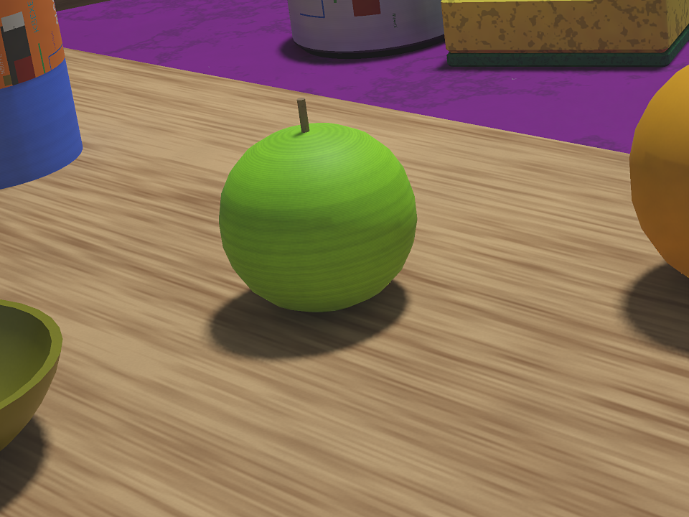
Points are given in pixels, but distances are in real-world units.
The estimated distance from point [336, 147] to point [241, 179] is 30 millimeters.
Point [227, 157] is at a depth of 647 millimeters.
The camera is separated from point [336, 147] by 475 millimeters.
